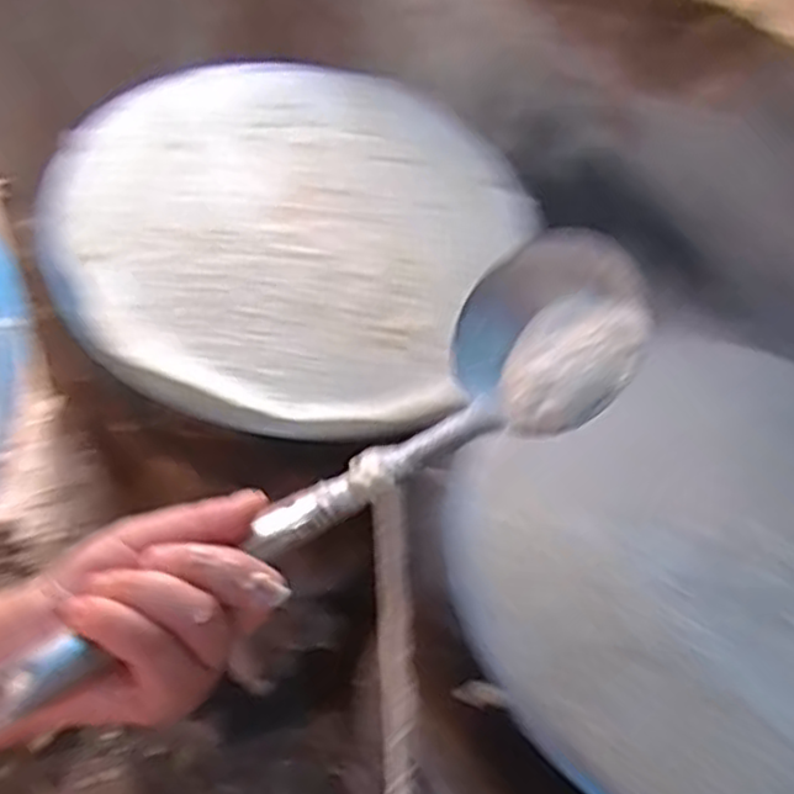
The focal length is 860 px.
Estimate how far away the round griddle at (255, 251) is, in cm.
66.7
